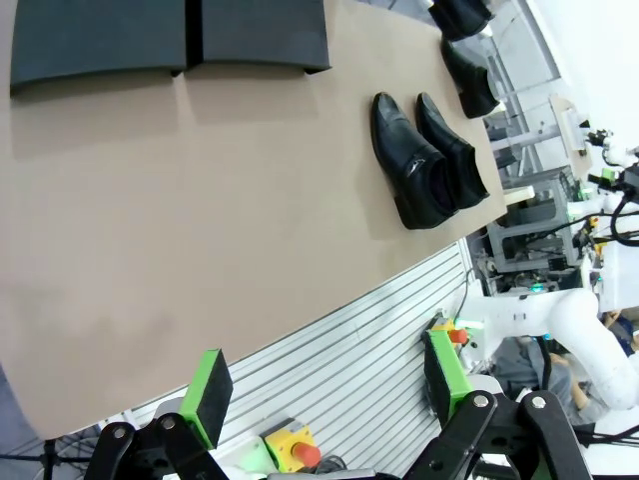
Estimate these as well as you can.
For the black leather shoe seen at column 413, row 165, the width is 10.4 cm.
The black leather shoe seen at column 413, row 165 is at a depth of 61.4 cm.
